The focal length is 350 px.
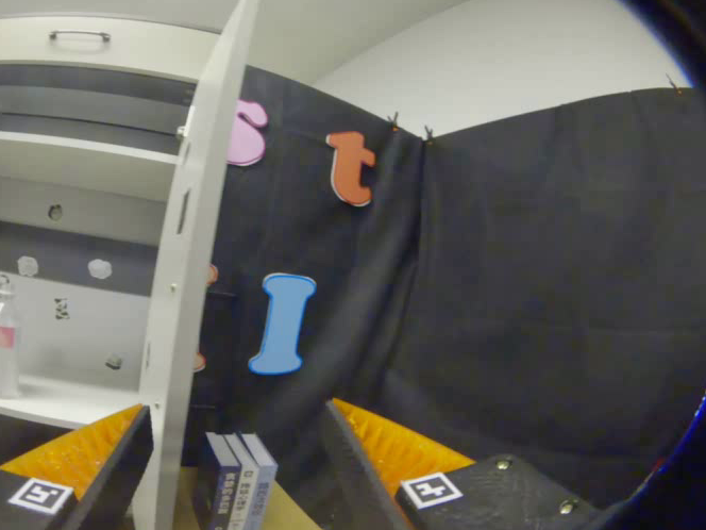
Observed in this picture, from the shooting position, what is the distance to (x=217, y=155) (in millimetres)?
208

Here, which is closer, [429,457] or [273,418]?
[429,457]

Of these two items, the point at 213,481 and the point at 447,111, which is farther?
the point at 447,111

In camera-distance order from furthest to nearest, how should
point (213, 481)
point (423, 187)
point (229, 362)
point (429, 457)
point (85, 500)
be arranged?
1. point (423, 187)
2. point (229, 362)
3. point (213, 481)
4. point (429, 457)
5. point (85, 500)

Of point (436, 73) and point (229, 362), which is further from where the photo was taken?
point (436, 73)

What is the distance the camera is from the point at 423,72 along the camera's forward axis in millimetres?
1315

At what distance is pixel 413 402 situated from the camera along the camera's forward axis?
2.992 ft

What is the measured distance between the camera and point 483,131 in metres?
0.973

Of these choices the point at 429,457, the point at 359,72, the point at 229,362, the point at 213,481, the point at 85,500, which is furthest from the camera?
the point at 359,72

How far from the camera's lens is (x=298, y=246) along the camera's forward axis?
34.62 inches

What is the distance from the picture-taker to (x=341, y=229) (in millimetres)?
962

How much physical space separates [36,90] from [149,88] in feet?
0.806

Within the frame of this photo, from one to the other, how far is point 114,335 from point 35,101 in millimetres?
603

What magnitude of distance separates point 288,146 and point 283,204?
0.649ft

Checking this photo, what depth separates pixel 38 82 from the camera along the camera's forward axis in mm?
323

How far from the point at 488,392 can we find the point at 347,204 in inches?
27.40

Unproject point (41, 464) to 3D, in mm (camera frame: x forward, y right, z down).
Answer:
(56, -90, 77)

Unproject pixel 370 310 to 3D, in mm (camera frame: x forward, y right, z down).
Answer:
(955, 53, 142)

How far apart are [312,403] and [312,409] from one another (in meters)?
0.021

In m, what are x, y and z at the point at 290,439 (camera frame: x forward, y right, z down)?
(0.869, -0.141, 0.575)

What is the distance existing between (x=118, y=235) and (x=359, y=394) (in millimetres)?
829

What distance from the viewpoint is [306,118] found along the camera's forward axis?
0.927m

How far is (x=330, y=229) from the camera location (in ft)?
3.076
